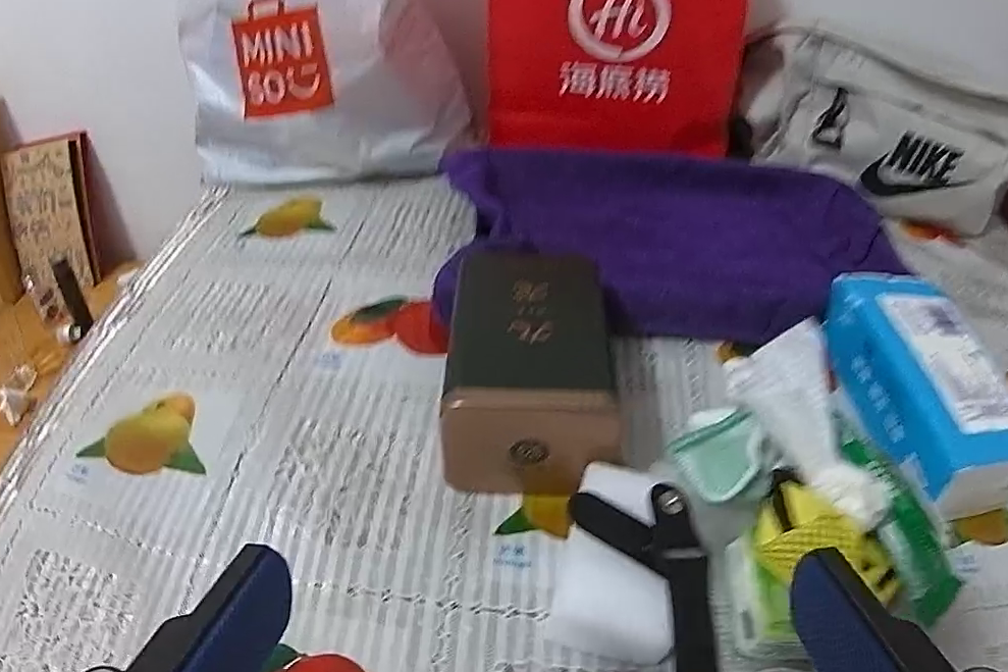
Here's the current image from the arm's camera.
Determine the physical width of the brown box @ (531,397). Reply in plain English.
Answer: The brown box @ (531,397) has a width of 75 mm.
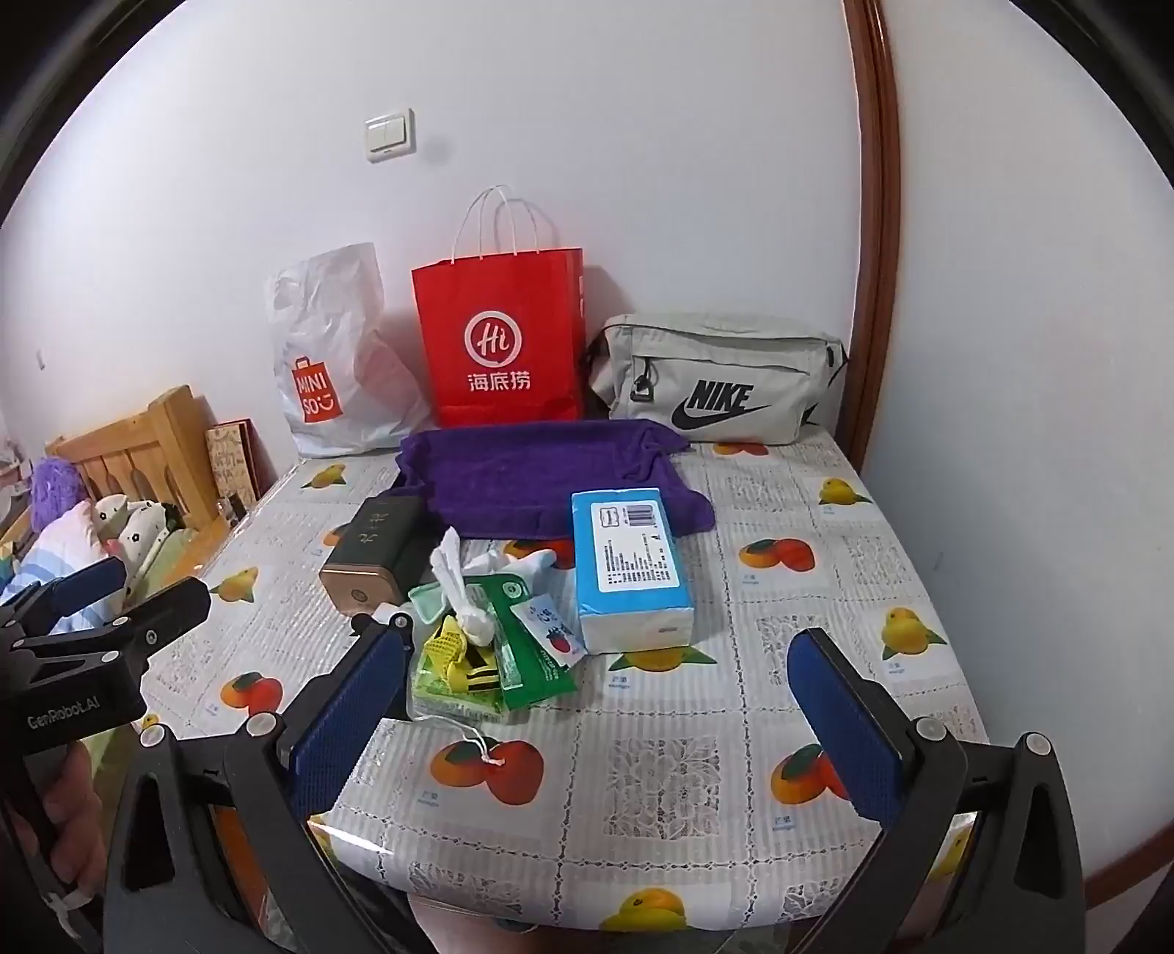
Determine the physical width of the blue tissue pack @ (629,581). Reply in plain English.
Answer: The blue tissue pack @ (629,581) has a width of 86 mm.
